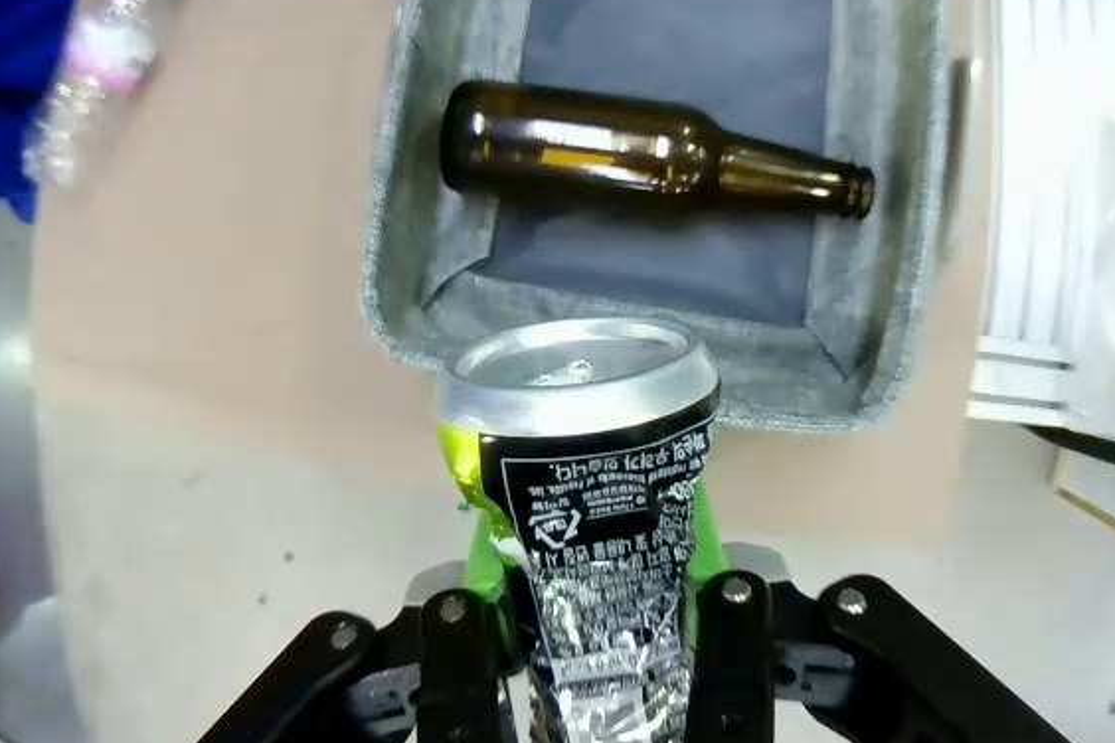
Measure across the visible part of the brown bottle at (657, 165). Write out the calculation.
Actual span: about 4.4 cm
Edge pixels: (654, 201), (663, 103)
Span in the image = sqrt((663 - 654)^2 + (201 - 103)^2) = 98 px
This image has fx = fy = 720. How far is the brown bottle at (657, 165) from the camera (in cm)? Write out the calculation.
Depth = focal length * actual span / span in the image = 720 * 4.4 / 98 = 32.3 cm
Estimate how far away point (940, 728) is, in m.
0.076
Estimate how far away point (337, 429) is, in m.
0.382
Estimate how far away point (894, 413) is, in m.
0.337
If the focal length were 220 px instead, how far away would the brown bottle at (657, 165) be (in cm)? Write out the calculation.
Depth = focal length * actual span / span in the image = 220 * 4.4 / 98 = 9.9 cm
